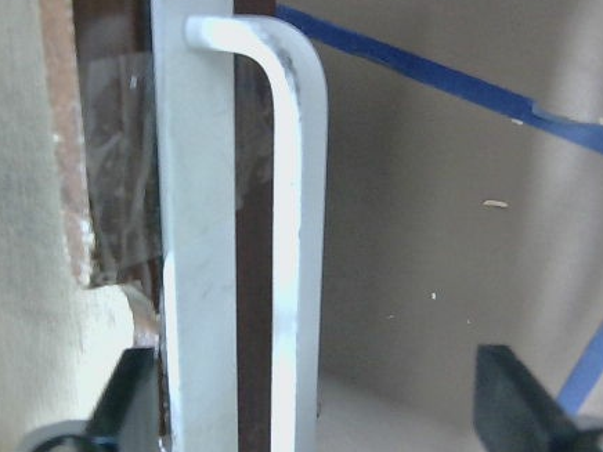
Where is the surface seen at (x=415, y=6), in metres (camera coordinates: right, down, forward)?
(0.046, -0.089, 0.263)

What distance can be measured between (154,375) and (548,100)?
0.589ft

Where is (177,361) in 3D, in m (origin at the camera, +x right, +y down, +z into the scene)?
(-0.032, 0.035, 0.164)

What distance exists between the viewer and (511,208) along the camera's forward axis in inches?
10.48

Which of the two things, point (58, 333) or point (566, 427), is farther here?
point (58, 333)

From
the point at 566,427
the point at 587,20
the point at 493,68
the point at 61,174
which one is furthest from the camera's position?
the point at 493,68

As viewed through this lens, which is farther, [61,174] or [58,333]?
[58,333]

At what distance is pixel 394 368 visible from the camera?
0.322 m

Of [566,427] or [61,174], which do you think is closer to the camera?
[566,427]

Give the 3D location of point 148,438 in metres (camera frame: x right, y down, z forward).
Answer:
(-0.034, 0.047, 0.142)

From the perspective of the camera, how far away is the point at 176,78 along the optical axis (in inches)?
5.49

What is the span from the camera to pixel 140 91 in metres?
0.135

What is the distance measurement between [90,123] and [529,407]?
100 millimetres

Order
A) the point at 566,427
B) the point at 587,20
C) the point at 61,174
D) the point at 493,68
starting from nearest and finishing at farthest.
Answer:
the point at 566,427 → the point at 61,174 → the point at 587,20 → the point at 493,68

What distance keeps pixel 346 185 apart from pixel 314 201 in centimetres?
16.1

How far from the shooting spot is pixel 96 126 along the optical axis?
0.129 meters

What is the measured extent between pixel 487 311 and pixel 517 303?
0.56 inches

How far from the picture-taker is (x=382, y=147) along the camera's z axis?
0.290 meters

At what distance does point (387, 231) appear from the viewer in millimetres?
301

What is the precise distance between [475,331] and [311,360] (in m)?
0.150

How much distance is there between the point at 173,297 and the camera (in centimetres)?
15.8

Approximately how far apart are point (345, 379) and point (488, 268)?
0.104 m

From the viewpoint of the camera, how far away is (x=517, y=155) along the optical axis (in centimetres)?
25.8
